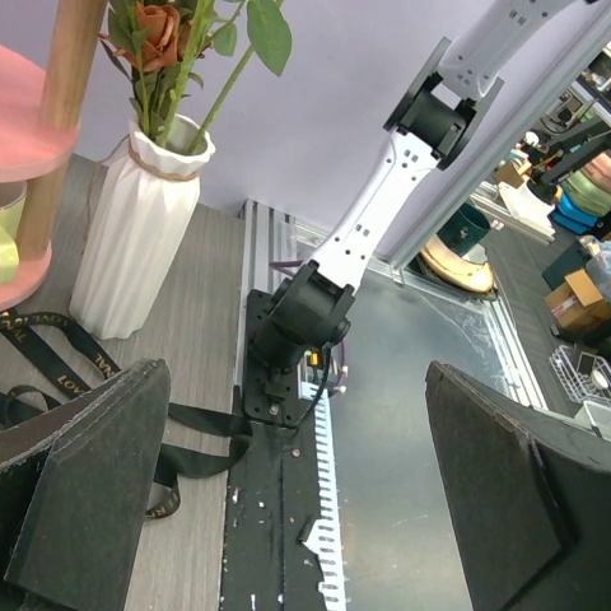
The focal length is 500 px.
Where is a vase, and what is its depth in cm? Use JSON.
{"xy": [149, 196], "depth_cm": 40.7}
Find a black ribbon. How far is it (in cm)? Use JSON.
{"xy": [3, 407], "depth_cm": 42.5}
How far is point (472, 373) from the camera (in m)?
0.837
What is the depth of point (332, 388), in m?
0.648
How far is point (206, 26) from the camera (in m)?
0.322
